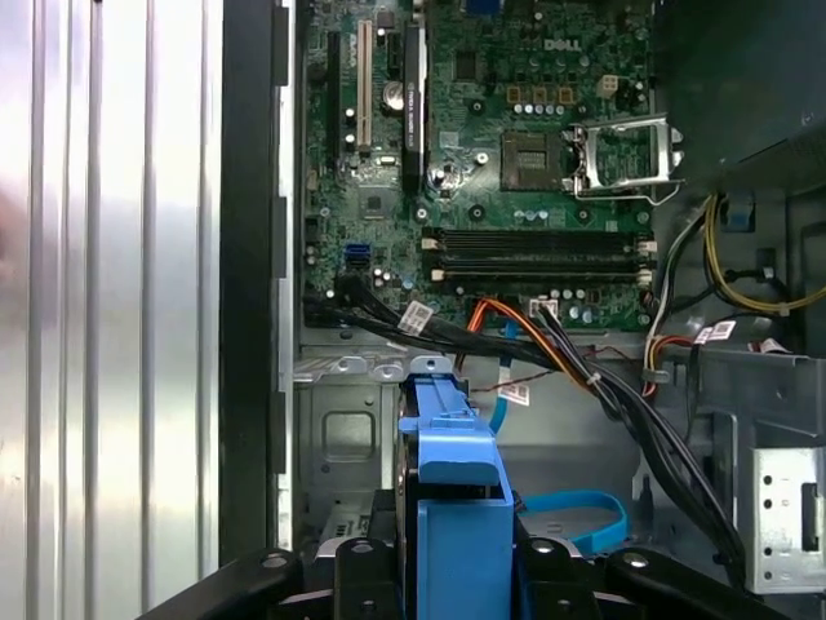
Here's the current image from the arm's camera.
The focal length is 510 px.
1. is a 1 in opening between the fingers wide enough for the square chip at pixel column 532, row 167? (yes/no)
No.
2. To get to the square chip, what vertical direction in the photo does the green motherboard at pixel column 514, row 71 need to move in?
Down.
